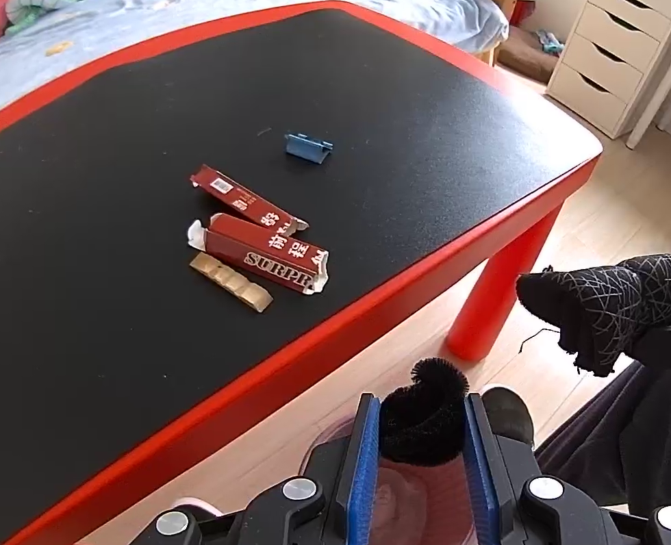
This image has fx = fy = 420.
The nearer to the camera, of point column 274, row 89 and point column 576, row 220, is point column 274, row 89.
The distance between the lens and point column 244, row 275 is 0.250 m.
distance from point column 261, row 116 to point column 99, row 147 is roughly 0.154 m
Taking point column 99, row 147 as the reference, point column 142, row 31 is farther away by 0.353 m.
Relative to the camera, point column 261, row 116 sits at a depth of 0.360 m.
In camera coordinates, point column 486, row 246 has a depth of 0.301 m.
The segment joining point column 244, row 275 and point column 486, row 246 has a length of 0.175 m.
